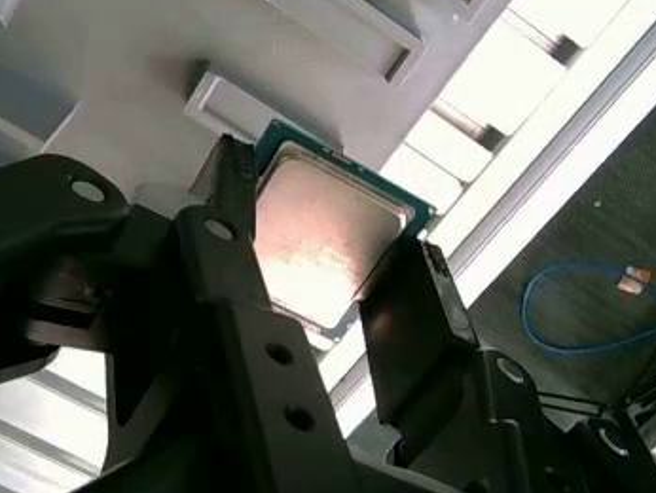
The estimated depth of point 52,266 from the camera is 10.1 cm.
The depth at point 505,336 is 137.6 cm.
Measured in 3D, the distance from point 630,55 to point 52,266 is 24.4 cm.
The depth at point 624,492 is 10.5 cm.
